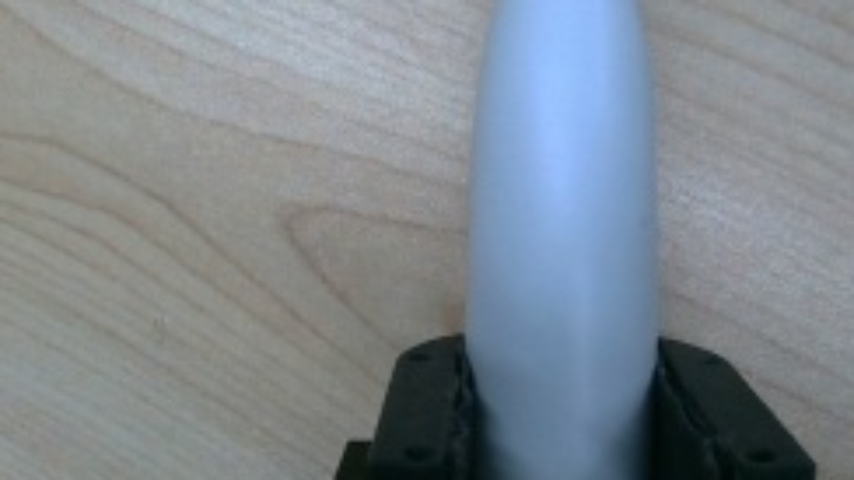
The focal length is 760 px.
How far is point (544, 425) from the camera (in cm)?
8.3
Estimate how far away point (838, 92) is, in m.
0.106
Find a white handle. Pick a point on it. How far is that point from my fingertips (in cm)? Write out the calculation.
Where the fingertips would meet: pixel (552, 394), depth ~ 11.2 cm
White handle: pixel (558, 282), depth ~ 8.2 cm
Ahead = object depth - fingertip depth = 8.2 - 11.2 = -3.0 cm
Right of the fingertips ~ -0.2 cm
Down from the fingertips ~ -1.4 cm
Straight-line distance = sqrt(ahead**2 + right**2 + down**2) = sqrt((-3.0)**2 + (-0.2)**2 + (-1.4)**2) = 3.3 cm
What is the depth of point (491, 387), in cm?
8.6
